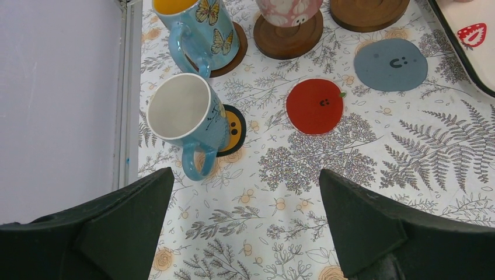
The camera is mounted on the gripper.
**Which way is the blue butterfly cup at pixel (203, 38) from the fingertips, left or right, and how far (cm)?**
Roughly 5.8 cm to the left for the blue butterfly cup at pixel (203, 38).

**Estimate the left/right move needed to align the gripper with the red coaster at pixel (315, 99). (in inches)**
It's 3.7 in to the right.

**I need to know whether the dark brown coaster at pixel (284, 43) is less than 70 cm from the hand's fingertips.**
yep

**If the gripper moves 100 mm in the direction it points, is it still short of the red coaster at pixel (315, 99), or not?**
yep

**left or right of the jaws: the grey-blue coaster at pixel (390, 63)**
Pretty sure it's right.

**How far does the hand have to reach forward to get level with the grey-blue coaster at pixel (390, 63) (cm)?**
That'd be 21.6 cm.

